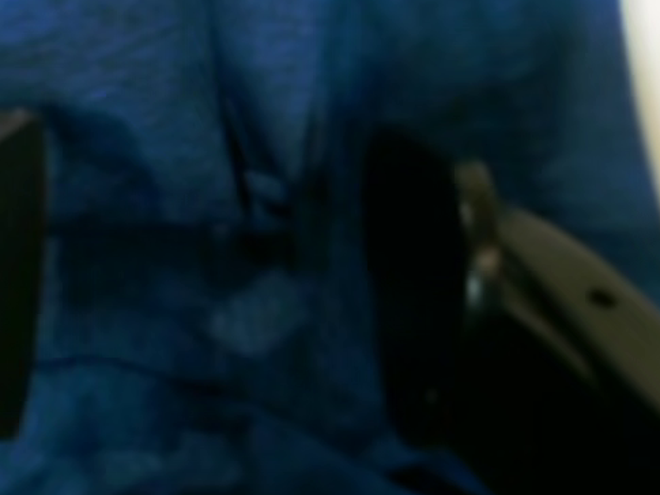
Q1. What is the depth value of the spot at pixel x=547, y=55? Roughly is fine.
A1. approx. 122 millimetres

Q2. what depth is the spot at pixel x=76, y=26 at
Roughly is fine.
A2. approx. 107 millimetres

Q3. How far back from the lens is the spot at pixel x=82, y=427? Roughly is fine.
A3. approx. 141 millimetres

Q4. Depth of the spot at pixel x=128, y=55 from the viewer? Roughly is fine.
A4. approx. 110 millimetres

Q5. Does the spot at pixel x=184, y=74 or the spot at pixel x=40, y=465 sit farther from the camera?
A5. the spot at pixel x=40, y=465

Q6. how far between the spot at pixel x=76, y=26 and the spot at pixel x=547, y=55
Roughly is fine.
A6. approx. 72 millimetres

Q7. distance the spot at pixel x=40, y=465 and the spot at pixel x=184, y=74
Roughly is fine.
A7. approx. 87 millimetres

Q8. How far does the spot at pixel x=82, y=427 sit from the spot at pixel x=128, y=55? Roughly is fine.
A8. approx. 74 millimetres

